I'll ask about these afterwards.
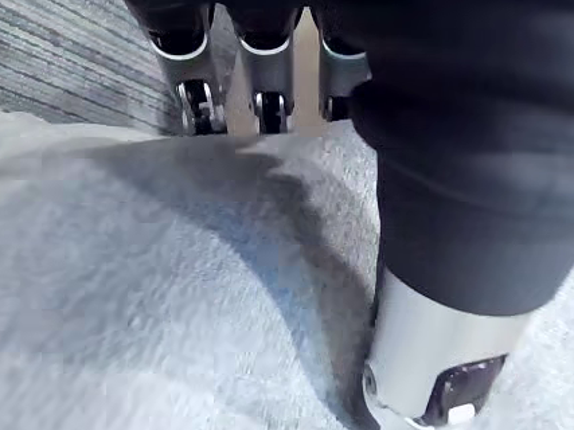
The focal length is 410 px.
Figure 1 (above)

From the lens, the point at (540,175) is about 0.06 m away.
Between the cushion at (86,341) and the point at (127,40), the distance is 0.60 m.
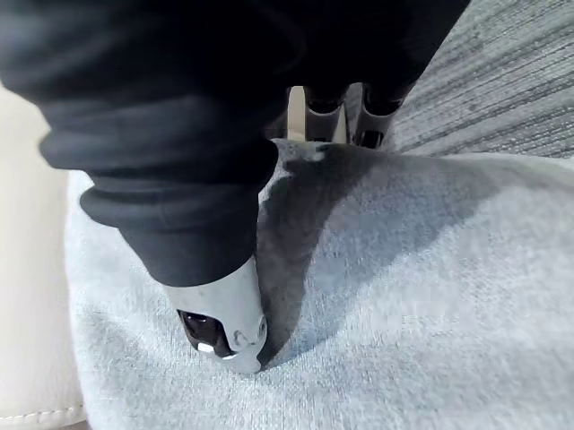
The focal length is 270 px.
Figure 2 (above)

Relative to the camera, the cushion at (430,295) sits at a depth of 0.09 m.
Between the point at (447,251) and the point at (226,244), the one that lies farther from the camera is the point at (447,251).
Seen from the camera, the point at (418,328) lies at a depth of 0.09 m.
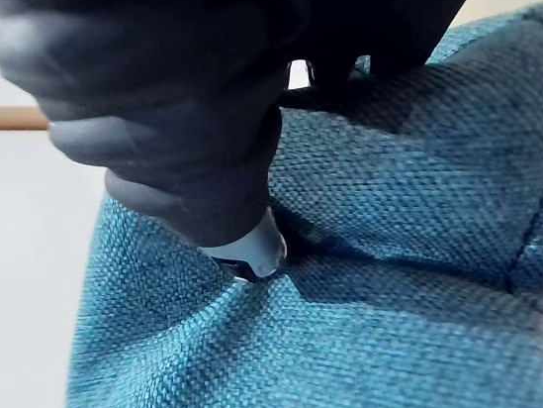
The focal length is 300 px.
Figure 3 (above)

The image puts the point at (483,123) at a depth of 0.10 m.
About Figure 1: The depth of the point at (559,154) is 0.05 m.
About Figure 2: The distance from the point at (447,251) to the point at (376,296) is 0.03 m.
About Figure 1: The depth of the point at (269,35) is 0.12 m.
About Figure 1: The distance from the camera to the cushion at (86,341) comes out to 0.11 m.
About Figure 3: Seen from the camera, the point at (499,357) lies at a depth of 0.10 m.
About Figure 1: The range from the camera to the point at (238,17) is 0.11 m.
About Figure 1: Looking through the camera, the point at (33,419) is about 0.11 m away.
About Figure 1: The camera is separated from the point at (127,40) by 0.61 m.
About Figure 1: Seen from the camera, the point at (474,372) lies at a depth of 0.07 m.
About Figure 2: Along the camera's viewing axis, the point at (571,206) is 0.09 m out.
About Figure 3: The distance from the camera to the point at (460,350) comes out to 0.11 m.
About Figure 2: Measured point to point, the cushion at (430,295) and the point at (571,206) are 0.06 m apart.
